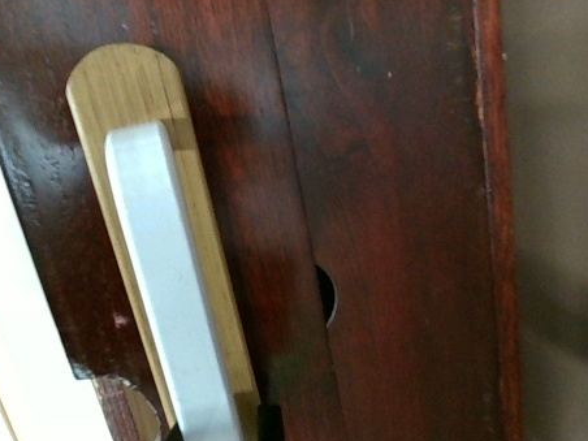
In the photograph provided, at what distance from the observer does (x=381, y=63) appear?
0.217m

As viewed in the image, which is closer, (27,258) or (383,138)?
(27,258)

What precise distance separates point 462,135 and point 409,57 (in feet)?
0.141

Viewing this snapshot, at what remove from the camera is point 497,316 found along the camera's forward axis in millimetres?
259

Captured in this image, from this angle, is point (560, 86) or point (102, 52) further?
point (560, 86)

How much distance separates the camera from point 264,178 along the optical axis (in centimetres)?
14.6

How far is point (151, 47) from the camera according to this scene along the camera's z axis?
133mm

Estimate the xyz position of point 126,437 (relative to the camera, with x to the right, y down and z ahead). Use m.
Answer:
(-0.068, 0.088, 0.197)

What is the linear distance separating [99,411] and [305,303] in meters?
0.130

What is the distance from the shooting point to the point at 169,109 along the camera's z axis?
13.1cm

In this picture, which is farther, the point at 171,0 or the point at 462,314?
the point at 462,314

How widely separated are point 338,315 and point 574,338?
0.337ft

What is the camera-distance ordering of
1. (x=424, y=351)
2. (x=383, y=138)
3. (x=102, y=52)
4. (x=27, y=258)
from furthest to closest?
1. (x=424, y=351)
2. (x=383, y=138)
3. (x=27, y=258)
4. (x=102, y=52)

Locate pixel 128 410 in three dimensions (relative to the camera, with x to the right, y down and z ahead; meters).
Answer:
(-0.063, 0.072, 0.185)

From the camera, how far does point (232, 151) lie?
0.143 m

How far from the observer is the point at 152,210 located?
0.367 feet

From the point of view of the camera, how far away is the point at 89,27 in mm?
130

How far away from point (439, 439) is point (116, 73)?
0.242m

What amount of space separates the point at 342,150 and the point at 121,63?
11.5 centimetres

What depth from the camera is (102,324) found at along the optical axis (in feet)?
0.483

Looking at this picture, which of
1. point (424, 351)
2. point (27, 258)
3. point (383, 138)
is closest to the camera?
point (27, 258)

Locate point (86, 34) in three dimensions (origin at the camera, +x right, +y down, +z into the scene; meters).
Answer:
(-0.054, -0.048, 0.130)
